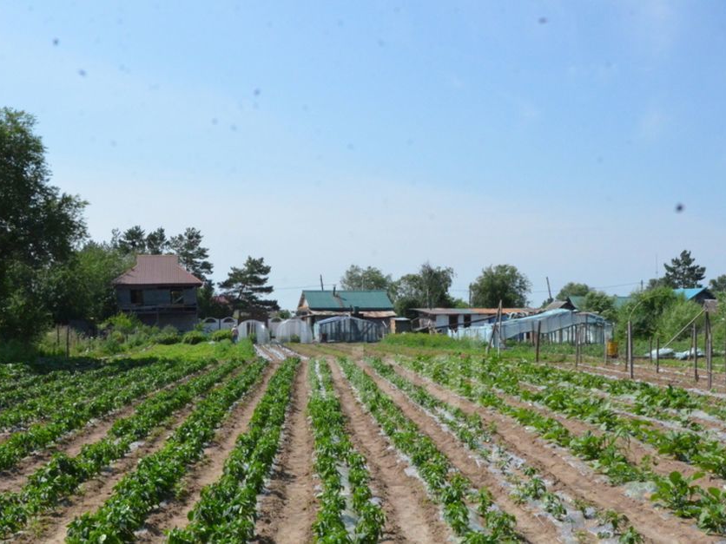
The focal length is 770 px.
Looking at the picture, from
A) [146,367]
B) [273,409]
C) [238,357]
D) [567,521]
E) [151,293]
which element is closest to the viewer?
[567,521]

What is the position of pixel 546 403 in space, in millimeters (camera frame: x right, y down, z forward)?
(3894, 2779, 16226)

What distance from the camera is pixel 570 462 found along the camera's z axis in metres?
11.0

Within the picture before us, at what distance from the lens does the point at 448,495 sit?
8.69 meters

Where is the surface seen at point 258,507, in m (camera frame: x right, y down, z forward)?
(-1.21, 2.74, 9.01)

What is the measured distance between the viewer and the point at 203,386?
23.0 meters

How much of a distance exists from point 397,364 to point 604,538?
26.5m

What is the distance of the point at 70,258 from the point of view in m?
36.2

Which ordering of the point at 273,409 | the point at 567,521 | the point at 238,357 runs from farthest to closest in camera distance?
1. the point at 238,357
2. the point at 273,409
3. the point at 567,521

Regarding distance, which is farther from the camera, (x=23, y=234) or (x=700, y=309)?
(x=700, y=309)

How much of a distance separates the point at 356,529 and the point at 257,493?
2429 mm

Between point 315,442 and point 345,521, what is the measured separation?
4578mm

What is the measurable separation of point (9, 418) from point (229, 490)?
8087 millimetres

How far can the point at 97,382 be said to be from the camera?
78.7 ft

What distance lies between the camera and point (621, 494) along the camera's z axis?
912 cm

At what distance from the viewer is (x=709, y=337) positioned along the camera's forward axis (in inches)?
749

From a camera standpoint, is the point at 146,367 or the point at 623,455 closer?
the point at 623,455

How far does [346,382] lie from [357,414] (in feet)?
26.0

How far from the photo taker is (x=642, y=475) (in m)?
9.41

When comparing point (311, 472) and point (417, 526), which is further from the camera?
point (311, 472)

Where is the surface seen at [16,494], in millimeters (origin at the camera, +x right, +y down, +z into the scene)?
(-3925, 2526, 8954)

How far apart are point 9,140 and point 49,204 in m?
3.03

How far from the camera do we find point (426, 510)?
28.8ft
